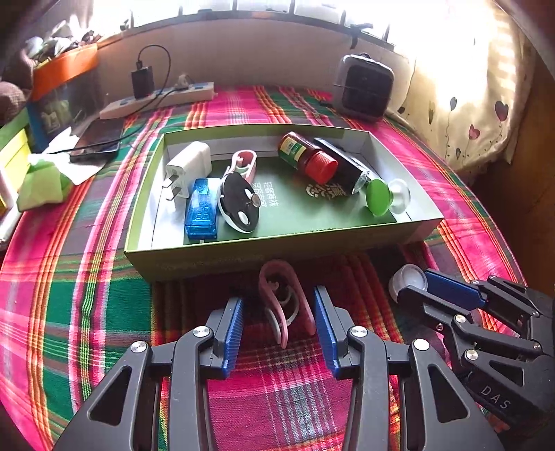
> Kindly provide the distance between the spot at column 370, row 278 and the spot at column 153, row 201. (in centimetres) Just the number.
18
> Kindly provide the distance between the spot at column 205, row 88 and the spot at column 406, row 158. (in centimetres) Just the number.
39
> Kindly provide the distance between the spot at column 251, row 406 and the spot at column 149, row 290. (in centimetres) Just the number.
9
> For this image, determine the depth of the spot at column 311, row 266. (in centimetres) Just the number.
15
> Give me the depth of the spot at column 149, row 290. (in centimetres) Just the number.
12
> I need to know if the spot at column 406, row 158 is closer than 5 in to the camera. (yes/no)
No.
